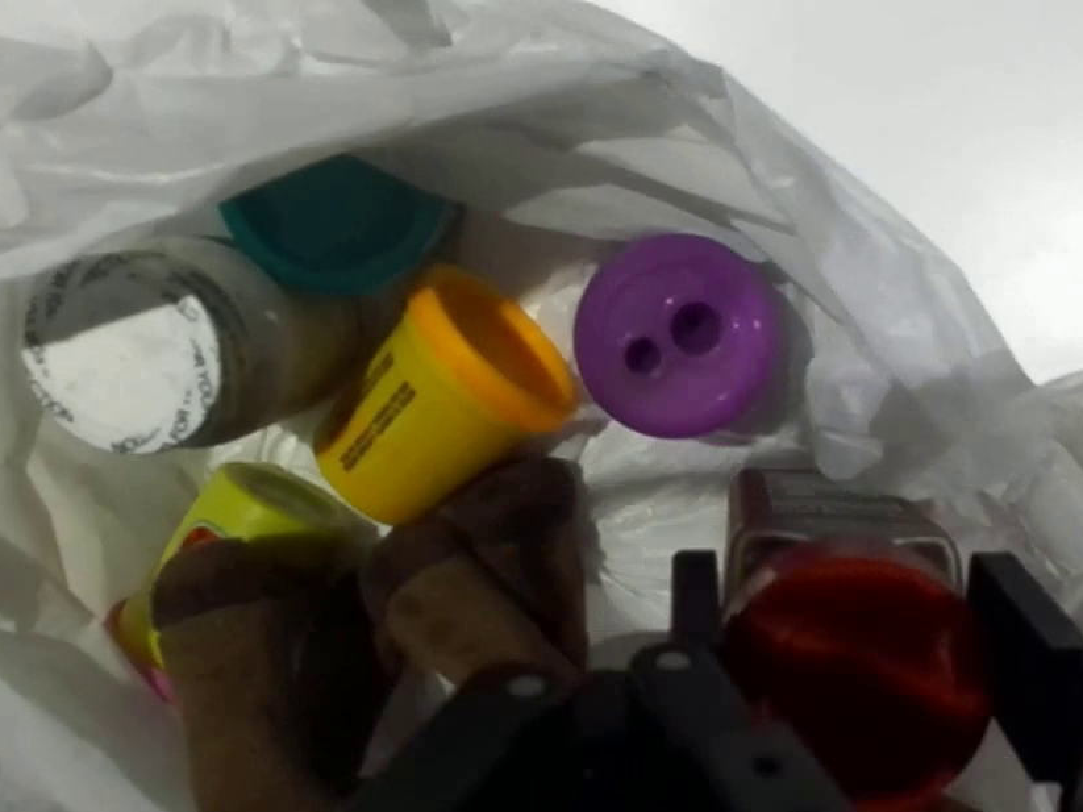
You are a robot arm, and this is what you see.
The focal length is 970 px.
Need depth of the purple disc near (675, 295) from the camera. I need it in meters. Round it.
Roughly 0.21 m
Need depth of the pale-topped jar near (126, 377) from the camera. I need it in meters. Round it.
Roughly 0.19 m
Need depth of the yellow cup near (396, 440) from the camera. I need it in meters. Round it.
Roughly 0.23 m
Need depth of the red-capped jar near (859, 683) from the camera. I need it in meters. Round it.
Roughly 0.15 m
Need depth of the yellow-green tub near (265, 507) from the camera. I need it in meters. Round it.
Roughly 0.25 m
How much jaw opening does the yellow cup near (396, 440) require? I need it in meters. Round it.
Roughly 0.04 m
